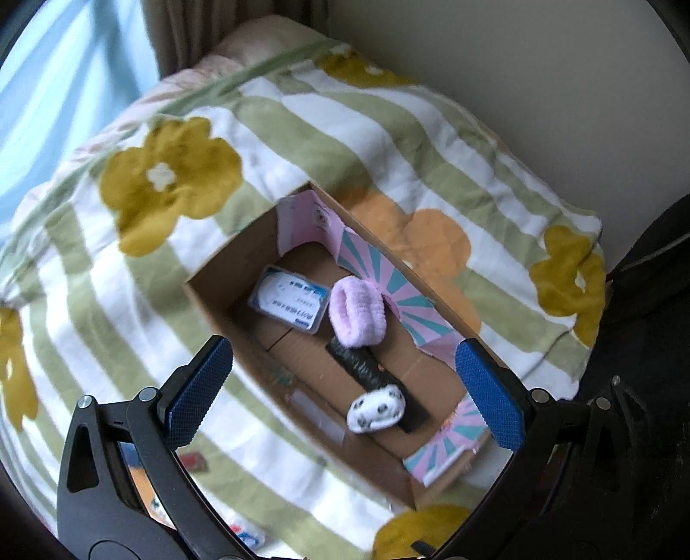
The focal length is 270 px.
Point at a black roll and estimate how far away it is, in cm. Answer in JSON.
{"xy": [371, 370], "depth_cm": 25.9}
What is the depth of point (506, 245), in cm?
35.3
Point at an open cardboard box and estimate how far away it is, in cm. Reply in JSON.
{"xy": [216, 280], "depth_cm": 23.9}
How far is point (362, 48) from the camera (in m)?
0.551
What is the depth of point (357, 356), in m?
0.266
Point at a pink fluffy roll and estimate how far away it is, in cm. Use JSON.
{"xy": [358, 316], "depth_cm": 26.3}
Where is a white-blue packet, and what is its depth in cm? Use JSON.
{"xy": [289, 303], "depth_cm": 27.0}
